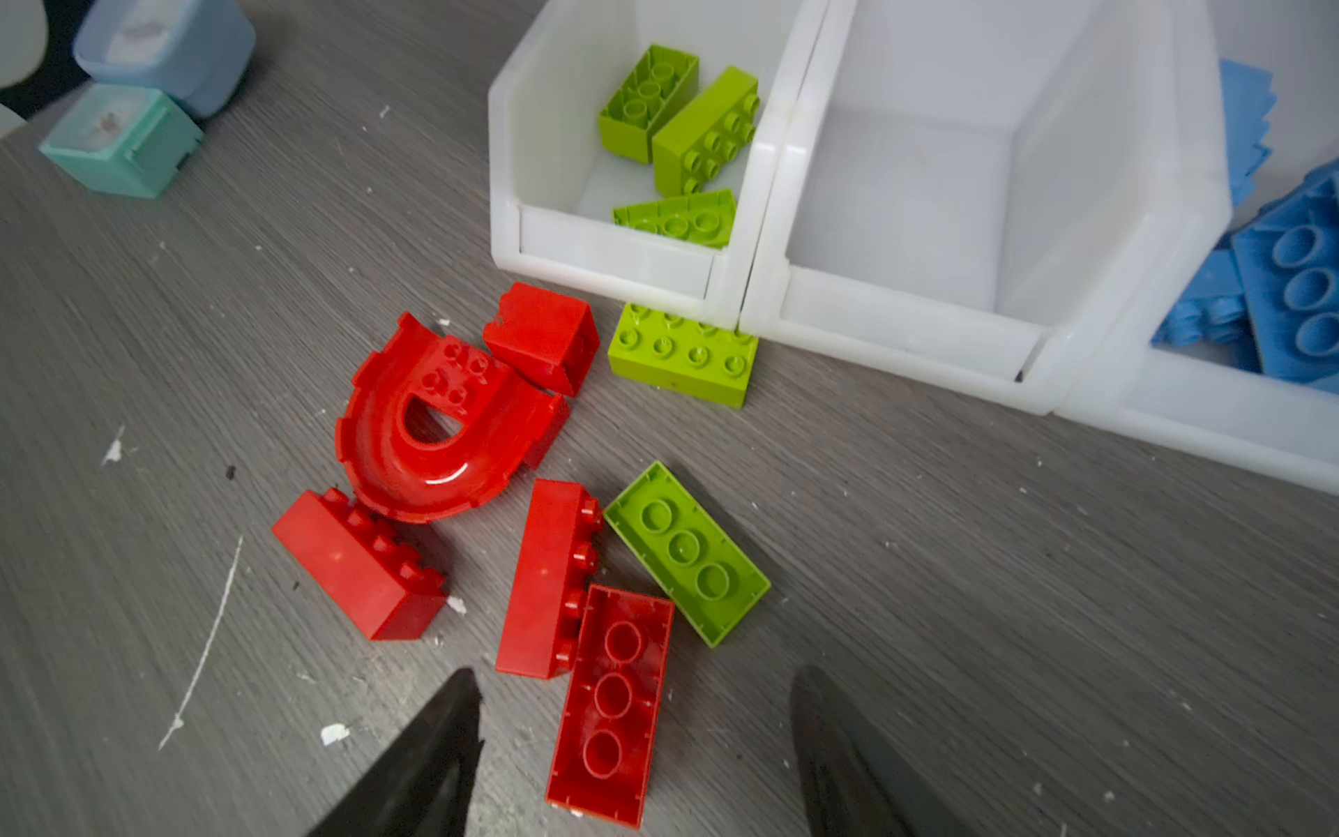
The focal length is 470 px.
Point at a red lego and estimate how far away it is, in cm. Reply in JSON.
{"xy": [341, 542], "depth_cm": 17.9}
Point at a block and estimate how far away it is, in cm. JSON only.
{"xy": [704, 570], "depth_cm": 18.3}
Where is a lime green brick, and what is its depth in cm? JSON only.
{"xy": [657, 88], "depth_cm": 26.8}
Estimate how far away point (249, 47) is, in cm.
34.4
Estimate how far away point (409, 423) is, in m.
0.230
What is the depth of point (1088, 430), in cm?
19.8
